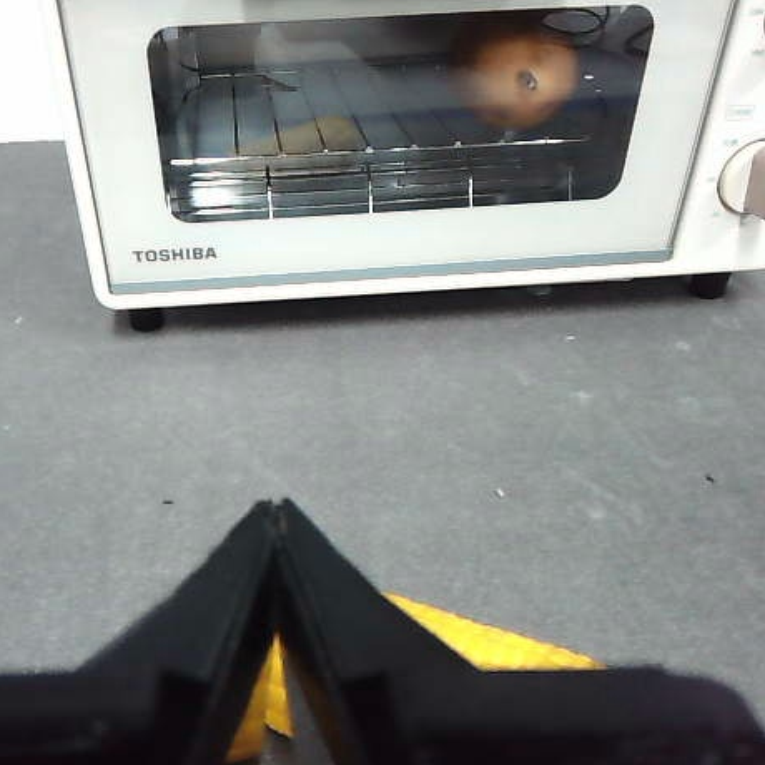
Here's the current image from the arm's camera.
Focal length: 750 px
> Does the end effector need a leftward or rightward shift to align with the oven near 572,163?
right
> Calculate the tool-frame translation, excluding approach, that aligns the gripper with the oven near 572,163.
right by 14.3 cm / up by 3.7 cm
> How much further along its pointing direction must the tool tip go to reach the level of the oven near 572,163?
27.1 cm
